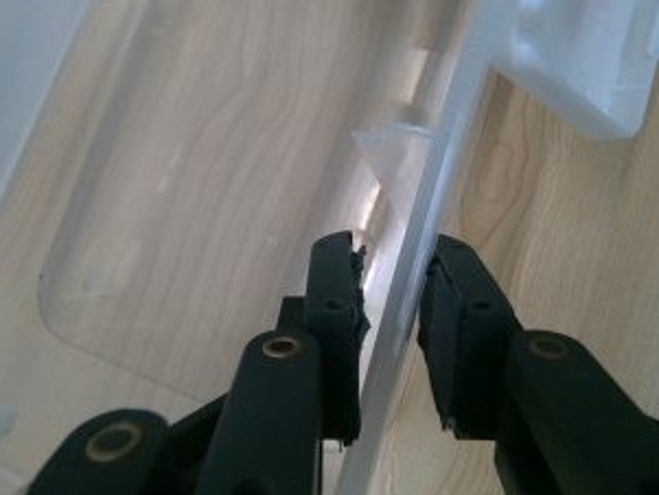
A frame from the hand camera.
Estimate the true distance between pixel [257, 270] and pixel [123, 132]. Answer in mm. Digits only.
99
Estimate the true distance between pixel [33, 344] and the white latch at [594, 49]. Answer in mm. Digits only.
249
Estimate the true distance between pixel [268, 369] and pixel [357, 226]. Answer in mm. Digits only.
129
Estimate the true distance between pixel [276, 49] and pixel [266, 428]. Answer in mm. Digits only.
195
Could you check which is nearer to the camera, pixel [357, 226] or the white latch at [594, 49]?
white latch at [594, 49]
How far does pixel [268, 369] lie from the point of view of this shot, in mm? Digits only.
69
